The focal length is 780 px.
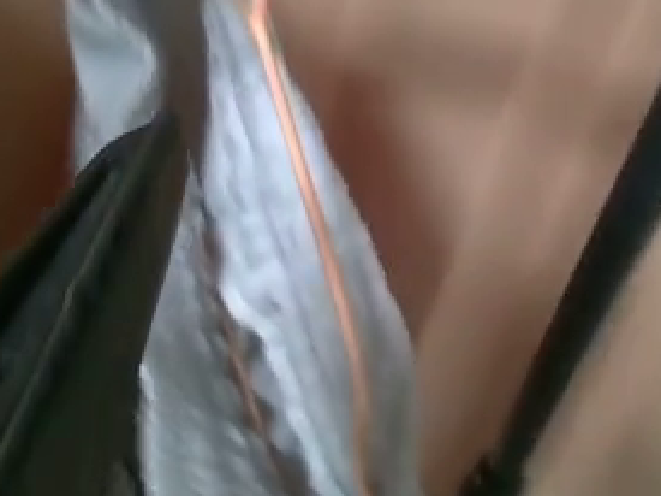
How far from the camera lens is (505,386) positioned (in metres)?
0.728

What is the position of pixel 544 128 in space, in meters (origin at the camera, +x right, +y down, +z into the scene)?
(0.139, -0.077, 0.492)

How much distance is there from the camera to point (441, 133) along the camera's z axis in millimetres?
507

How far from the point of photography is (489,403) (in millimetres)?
749

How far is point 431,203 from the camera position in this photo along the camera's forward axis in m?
0.560

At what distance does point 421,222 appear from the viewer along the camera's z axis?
0.577m

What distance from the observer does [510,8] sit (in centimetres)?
42.7

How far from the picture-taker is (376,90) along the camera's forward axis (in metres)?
0.487

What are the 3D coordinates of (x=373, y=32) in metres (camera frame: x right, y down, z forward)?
(0.026, -0.127, 0.453)

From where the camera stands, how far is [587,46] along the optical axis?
1.442 ft

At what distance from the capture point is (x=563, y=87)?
0.464 metres
